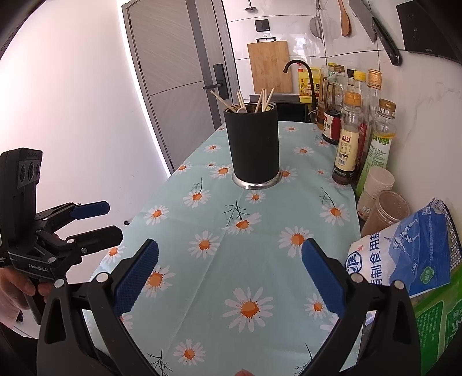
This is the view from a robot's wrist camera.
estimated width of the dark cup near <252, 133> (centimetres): 10.2
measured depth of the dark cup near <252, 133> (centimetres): 31.2
